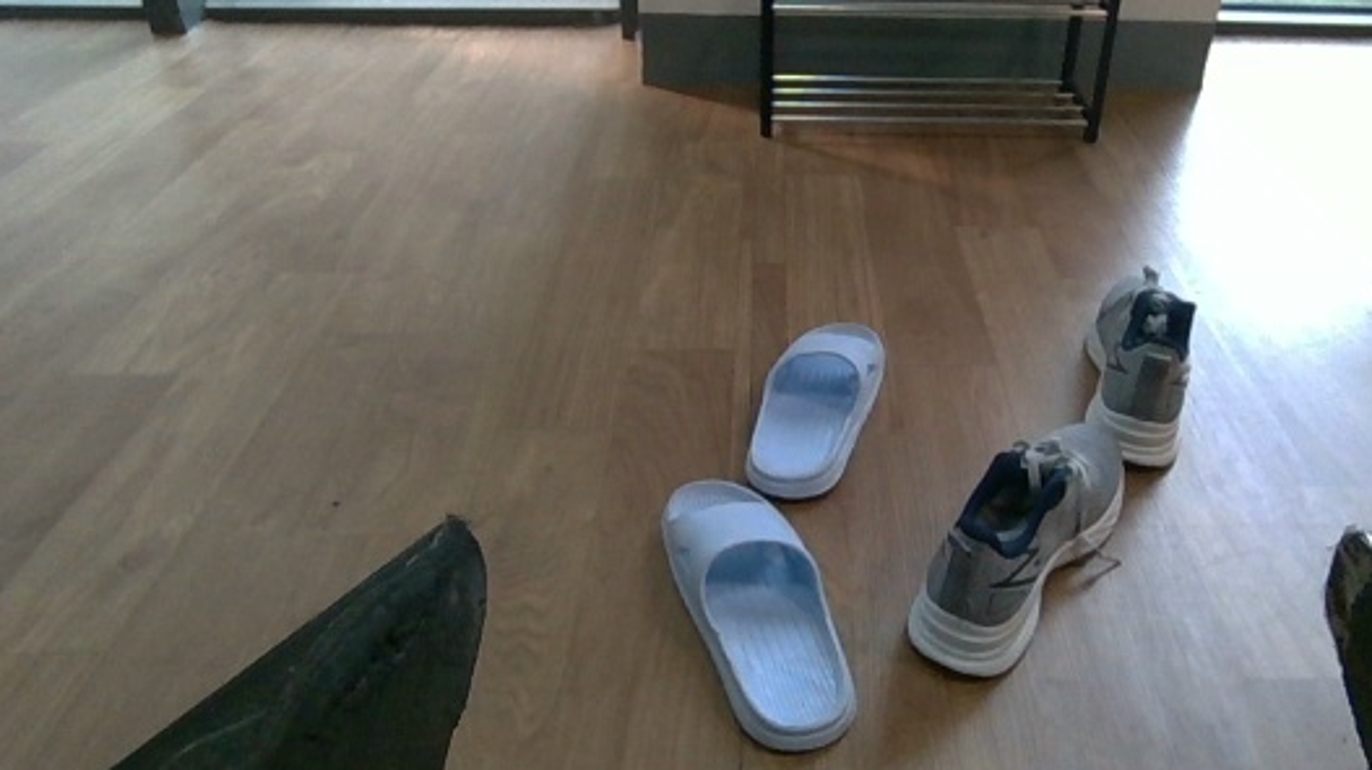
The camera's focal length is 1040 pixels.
1. To put the sneaker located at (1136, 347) where the pale blue slide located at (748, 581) is, should it go right or left in the photo?
Left.
2. Answer up or down. In the frame, which way is the pale blue slide from the sneaker?
Down.
3. Is the width of the pale blue slide larger than 200 millimeters?
No.
